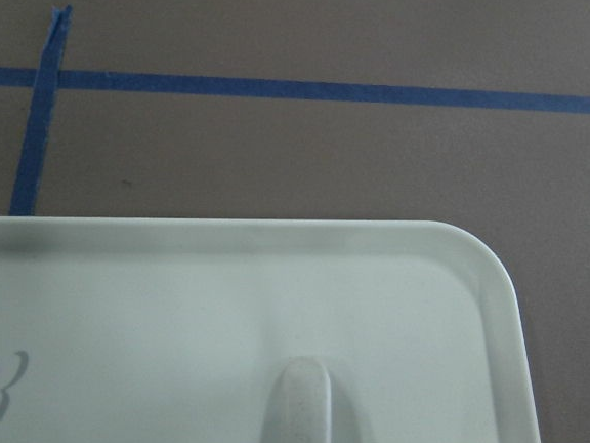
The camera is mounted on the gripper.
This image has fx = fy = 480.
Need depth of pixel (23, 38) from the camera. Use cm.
Around 22.0 cm.

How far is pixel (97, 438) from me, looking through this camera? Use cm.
Around 16.7 cm.

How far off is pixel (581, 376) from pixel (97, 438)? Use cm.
Around 18.9 cm.

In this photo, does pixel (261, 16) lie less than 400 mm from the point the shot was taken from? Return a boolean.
True

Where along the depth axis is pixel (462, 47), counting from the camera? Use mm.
Around 244 mm.

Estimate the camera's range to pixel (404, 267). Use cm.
Around 20.0 cm.

